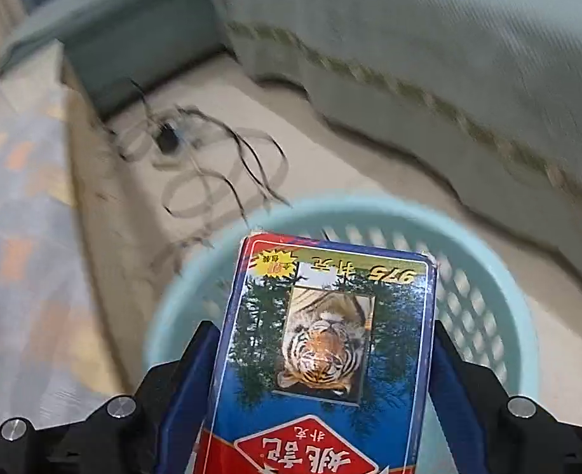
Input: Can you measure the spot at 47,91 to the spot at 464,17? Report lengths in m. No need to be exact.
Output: 0.64 m
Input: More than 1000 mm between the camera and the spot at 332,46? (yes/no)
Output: no
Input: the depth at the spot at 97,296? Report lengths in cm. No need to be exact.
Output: 26 cm
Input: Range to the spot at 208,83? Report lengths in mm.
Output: 1224 mm
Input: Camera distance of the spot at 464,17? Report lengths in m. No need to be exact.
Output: 0.42 m
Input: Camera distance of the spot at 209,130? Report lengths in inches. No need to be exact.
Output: 41 in
